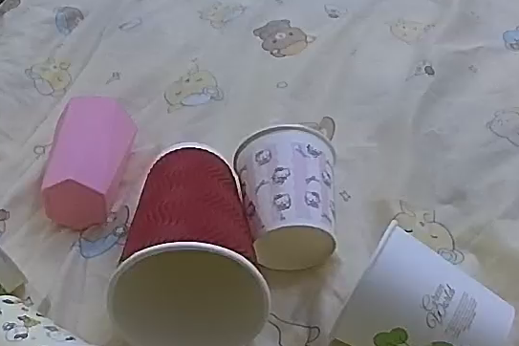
[request] Supposing the image were spun a quarter turn twice, would the red ribbed cup @ (189, 265) lie to the right or left of the pink faceted cup @ (89, 160)? Format: JSON
[reply] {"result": "left"}
[request] Suppose a light puff of air blows the pink-print cup @ (290, 193) slightly toward the camera's left. Do the pink-print cup @ (290, 193) and the pink faceted cup @ (89, 160) end up closer together or further apart? Format: JSON
[reply] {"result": "closer together"}
[request] If a gradient fades the image to black at its top edge, which of the red ribbed cup @ (189, 265) or the pink faceted cup @ (89, 160) would be dimmed more? Format: JSON
[reply] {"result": "the pink faceted cup"}
[request] Name the side of the red ribbed cup @ (189, 265) where the pink-print cup @ (290, 193) is, right or left. Format: JSON
[reply] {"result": "right"}
